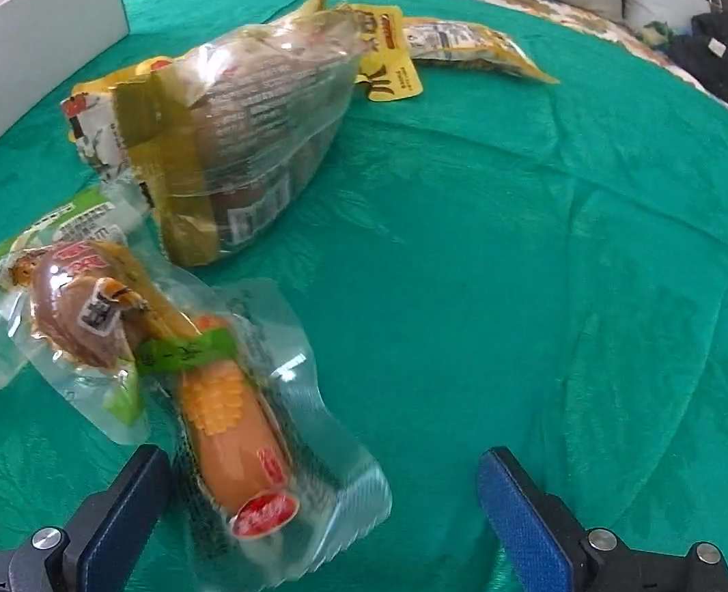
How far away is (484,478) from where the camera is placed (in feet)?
0.336

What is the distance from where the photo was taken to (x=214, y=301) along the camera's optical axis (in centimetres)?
13.0

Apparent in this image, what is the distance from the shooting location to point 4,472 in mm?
91

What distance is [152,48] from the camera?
0.918 feet

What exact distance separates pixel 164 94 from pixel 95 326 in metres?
0.069

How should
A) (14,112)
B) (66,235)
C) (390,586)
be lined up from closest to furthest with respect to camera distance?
1. (390,586)
2. (66,235)
3. (14,112)

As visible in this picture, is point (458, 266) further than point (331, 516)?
Yes

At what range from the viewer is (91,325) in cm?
9.0

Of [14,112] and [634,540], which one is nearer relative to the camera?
[634,540]

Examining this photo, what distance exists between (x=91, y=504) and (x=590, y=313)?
16.9 centimetres

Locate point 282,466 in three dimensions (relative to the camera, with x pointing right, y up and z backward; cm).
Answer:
(-1.9, -4.0, -9.2)

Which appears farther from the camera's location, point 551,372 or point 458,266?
point 458,266

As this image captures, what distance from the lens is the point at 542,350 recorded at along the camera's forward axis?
134 mm

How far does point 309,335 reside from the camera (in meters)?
0.131

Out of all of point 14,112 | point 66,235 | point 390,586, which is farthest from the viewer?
point 14,112

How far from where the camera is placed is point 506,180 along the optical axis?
0.612 feet

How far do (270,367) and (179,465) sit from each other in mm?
39

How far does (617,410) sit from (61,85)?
420mm

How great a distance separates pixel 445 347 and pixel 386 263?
3.8cm

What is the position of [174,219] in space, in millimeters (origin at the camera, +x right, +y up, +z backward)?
(-63, 27, -131)

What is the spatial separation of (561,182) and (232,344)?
17.4cm

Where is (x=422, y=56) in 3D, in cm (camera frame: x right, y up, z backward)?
(4.2, 16.1, -24.8)

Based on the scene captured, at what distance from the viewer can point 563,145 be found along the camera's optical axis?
214 mm
